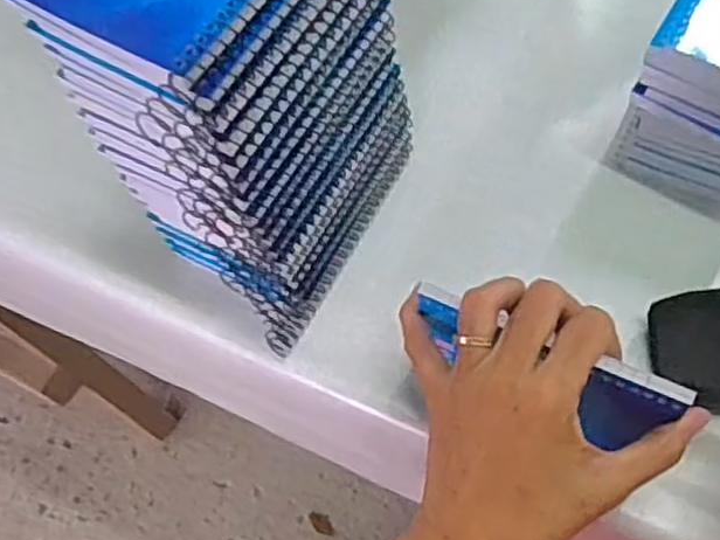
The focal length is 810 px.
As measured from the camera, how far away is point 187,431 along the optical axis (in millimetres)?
1230

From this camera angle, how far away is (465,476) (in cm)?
33.6

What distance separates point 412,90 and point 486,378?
9.22 inches

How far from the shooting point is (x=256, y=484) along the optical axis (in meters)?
1.20

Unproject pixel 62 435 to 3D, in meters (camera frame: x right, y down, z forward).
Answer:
(-0.440, 0.253, 1.222)

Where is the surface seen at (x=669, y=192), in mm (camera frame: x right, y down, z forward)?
(185, -44, 477)

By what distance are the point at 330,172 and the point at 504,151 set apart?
132mm

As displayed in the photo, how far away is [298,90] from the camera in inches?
14.36

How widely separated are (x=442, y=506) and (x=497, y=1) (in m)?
0.36

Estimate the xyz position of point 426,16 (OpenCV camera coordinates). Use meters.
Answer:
(0.045, -0.161, 0.551)

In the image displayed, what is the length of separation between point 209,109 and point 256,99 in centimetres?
2.7

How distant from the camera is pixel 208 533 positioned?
1.17 metres

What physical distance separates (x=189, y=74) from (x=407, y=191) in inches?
8.00

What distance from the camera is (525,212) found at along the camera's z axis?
482 mm

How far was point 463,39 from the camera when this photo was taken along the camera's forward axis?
542 millimetres

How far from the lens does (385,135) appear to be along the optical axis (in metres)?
0.46

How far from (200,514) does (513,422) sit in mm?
952

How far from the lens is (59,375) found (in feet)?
3.59
